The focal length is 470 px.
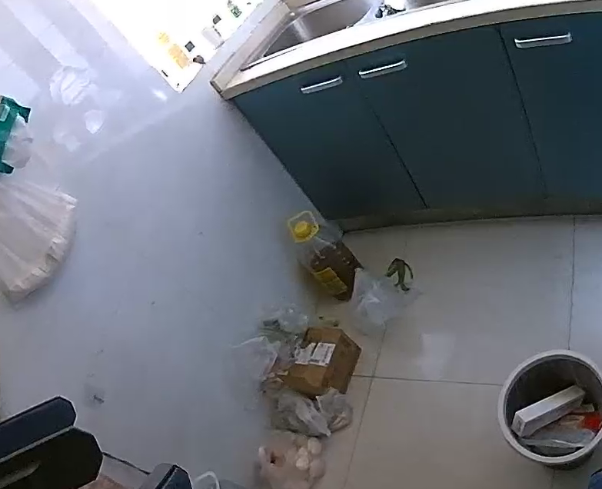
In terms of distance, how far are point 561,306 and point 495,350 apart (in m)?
0.240

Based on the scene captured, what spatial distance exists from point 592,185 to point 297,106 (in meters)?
0.928

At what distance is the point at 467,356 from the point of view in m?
1.313

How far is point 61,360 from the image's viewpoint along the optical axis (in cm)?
99.3

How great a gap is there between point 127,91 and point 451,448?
1.333m

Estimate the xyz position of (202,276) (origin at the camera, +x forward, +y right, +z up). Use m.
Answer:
(1.364, -0.287, -0.086)

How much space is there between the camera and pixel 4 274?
2.963 ft

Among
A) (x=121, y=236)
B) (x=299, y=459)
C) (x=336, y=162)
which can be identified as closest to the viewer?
(x=121, y=236)

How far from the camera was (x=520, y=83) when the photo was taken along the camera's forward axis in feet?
3.551

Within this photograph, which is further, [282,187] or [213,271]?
[282,187]

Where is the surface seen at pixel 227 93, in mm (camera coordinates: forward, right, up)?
(1474, -245, 489)

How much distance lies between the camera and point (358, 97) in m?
1.326

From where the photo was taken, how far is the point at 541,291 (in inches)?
51.05

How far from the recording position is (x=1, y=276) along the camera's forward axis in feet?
2.941

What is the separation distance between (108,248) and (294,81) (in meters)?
0.694

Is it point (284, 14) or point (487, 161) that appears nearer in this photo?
point (487, 161)

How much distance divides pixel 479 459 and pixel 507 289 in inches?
21.30

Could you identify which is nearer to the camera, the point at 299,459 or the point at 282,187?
the point at 299,459

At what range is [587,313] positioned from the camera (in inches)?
45.72

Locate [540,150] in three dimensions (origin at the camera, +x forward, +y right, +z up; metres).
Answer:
(1.225, 0.668, 0.295)

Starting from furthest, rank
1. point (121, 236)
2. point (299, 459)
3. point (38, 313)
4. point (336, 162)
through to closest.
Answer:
point (336, 162) > point (299, 459) > point (121, 236) > point (38, 313)

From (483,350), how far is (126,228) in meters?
1.054

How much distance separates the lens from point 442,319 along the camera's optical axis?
1.444m
